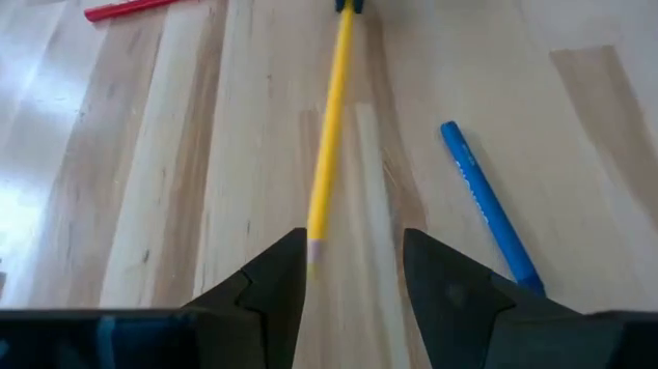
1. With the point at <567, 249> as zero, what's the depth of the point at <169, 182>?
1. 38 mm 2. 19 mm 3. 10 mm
1. 38 mm
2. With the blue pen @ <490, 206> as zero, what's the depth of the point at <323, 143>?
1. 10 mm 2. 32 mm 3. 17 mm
2. 32 mm
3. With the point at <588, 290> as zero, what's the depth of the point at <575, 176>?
21 mm
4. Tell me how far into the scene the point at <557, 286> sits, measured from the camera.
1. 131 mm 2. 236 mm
1. 131 mm
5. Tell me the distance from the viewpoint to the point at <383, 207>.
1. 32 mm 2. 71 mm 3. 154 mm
3. 154 mm
